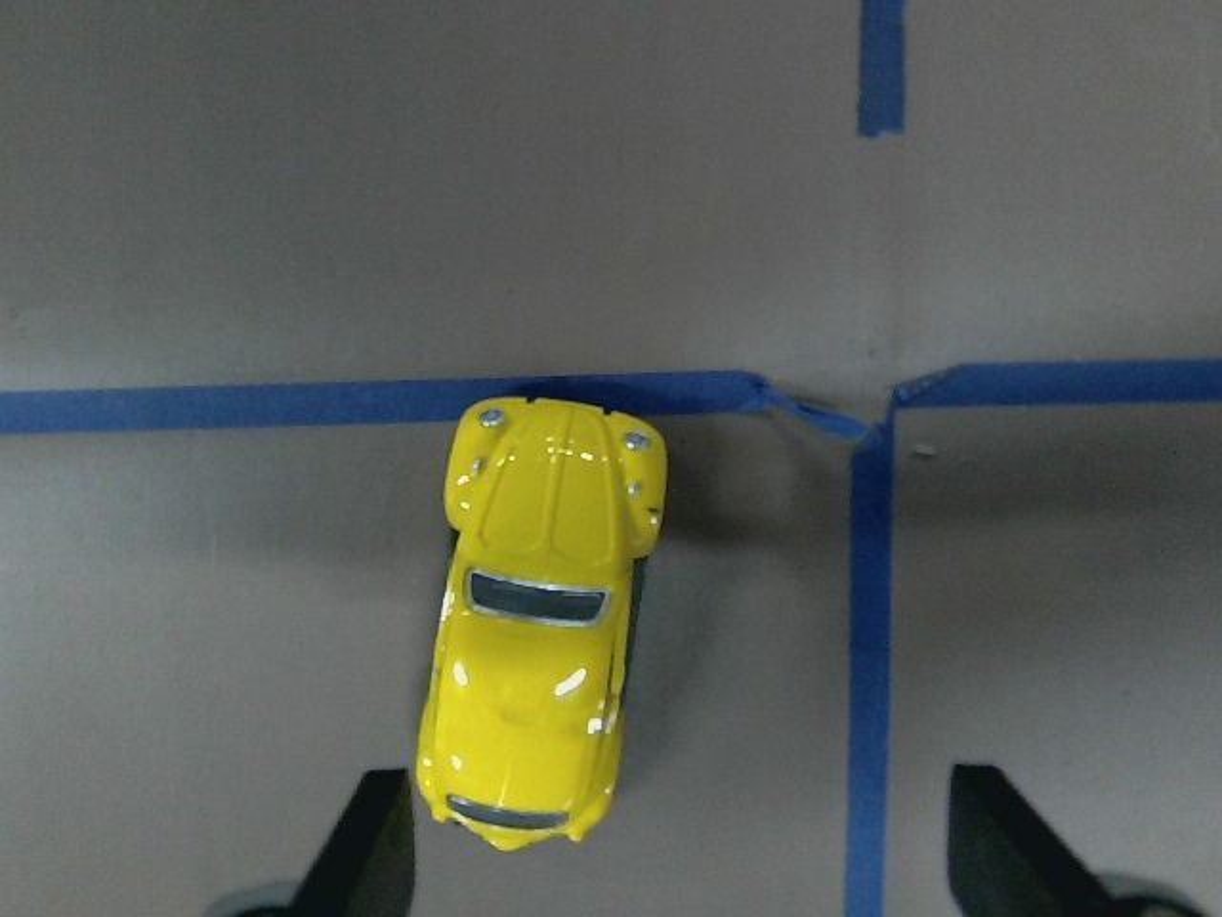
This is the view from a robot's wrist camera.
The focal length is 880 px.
[request] What gripper opening do I need for the small toy beetle car? Round it.
[reply] ~4 centimeters
[request] Tell me how far it is between the brown-paper worktop at (x=231, y=209) and the small toy beetle car at (x=541, y=639). Round it.
[reply] ~12 centimeters
[request] Can you estimate how long the small toy beetle car is? Round it.
[reply] ~10 centimeters
[request] Let me know the depth of the brown-paper worktop. Round it.
[reply] ~20 centimeters
[request] Work out how far the small toy beetle car is from the camera's viewpoint. Round it.
[reply] ~18 centimeters
